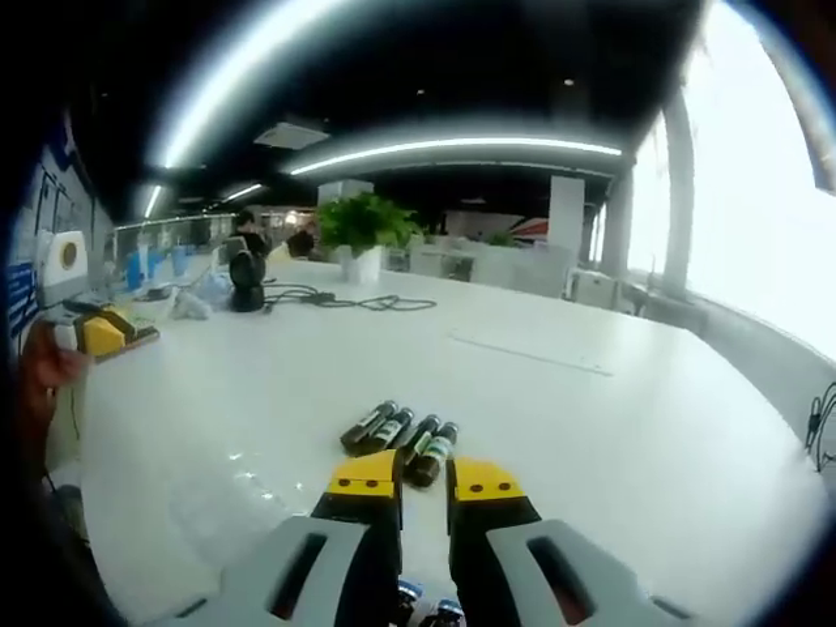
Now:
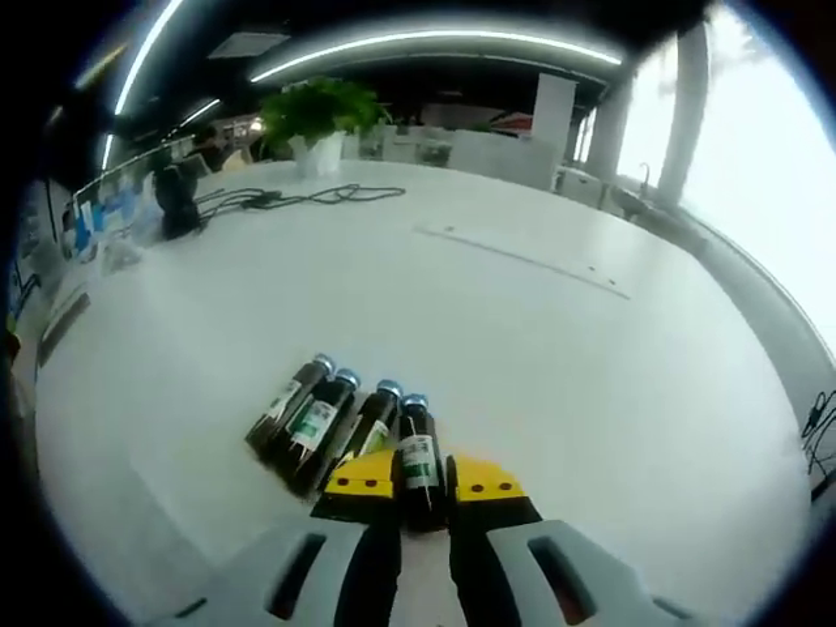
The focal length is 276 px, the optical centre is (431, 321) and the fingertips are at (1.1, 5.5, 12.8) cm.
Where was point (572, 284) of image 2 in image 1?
[577, 375]
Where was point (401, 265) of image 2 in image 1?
[437, 360]
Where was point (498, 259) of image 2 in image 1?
[509, 356]
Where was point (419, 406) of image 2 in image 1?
[447, 428]
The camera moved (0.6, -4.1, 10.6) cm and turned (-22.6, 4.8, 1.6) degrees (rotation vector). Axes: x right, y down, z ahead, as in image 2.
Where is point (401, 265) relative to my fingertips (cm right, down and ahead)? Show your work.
In image 1: (437, 360)
Lens distortion: too large to triangulate
Estimated depth ≈ 28.1 cm
Right of the camera = (x - centre x) × depth / focal length = (401 - 431) × 28.1 / 276 = -3.1 cm
Down from the camera = (y - centre y) × depth / focal length = (265 - 321) × 28.1 / 276 = -5.7 cm
From the fingertips = (right, down, depth) - fingertips = (-3.1, -5.7, 28.1) - (1.1, 5.5, 12.8) = (-4.2, -11.2, 15.3) cm
Is that point where the fingertips would close? no
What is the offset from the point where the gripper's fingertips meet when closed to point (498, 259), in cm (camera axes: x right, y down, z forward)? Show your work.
In image 1: (509, 356)
Lens distortion: too large to triangulate
Estimated depth ≈ 31.5 cm
Right of the camera ≈ 7.9 cm
Down from the camera ≈ -7.4 cm
From the fingertips = (right, down, depth) - fingertips = (7.9, -7.4, 31.5) - (1.1, 5.5, 12.8) = (6.8, -12.9, 18.7) cm
Is that point where the fingertips would close? no
